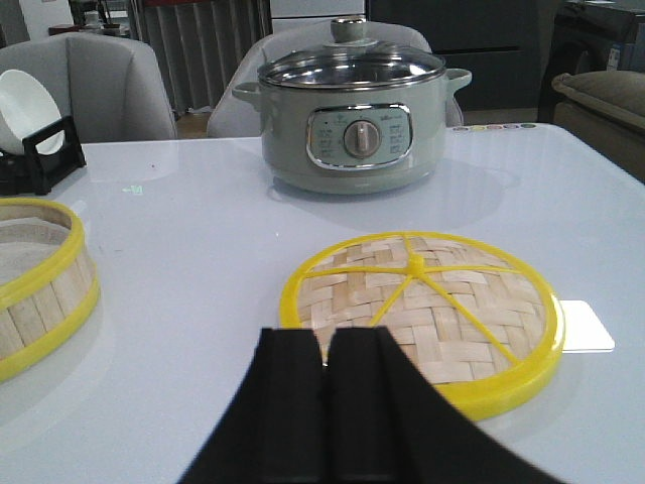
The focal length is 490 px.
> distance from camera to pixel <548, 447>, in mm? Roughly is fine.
Roughly 293 mm
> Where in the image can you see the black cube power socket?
The camera can't see the black cube power socket from here.
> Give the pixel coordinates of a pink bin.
The camera can't see the pink bin from here.
